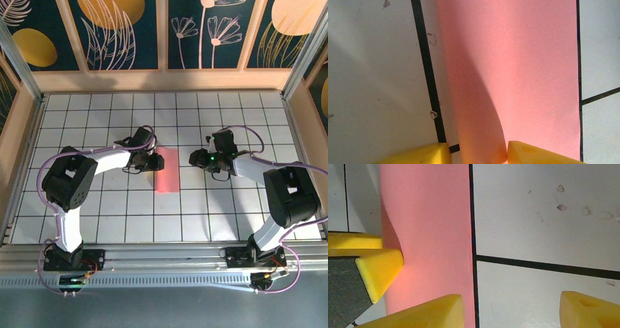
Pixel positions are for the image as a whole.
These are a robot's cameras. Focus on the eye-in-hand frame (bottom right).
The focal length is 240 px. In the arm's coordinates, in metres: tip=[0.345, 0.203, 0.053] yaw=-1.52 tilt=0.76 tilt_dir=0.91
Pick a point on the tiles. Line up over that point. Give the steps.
Tiles: pixel (584, 209)
Spot straight below the gripper: (556, 281)
Gap right in the picture ~ 0.016 m
Gap up in the picture ~ 0.038 m
Picture right, in the arm's axes = (cos(yaw), sin(yaw)) = (cos(-1.52), sin(-1.52)) = (0.051, -0.999)
Picture up, in the arm's axes = (-sin(yaw), cos(yaw)) = (0.999, 0.051)
Move = gap right * picture right + gap up * picture up = 0.016 * (0.051, -0.999) + 0.038 * (0.999, 0.051) = (0.039, -0.014) m
Target = tip + move = (0.345, 0.203) + (0.039, -0.014) = (0.384, 0.189) m
Distance to move = sqrt(0.039**2 + (-0.014)**2) = 0.041 m
Already lined up (within 0.02 m)? 0.041 >= 0.02, so no
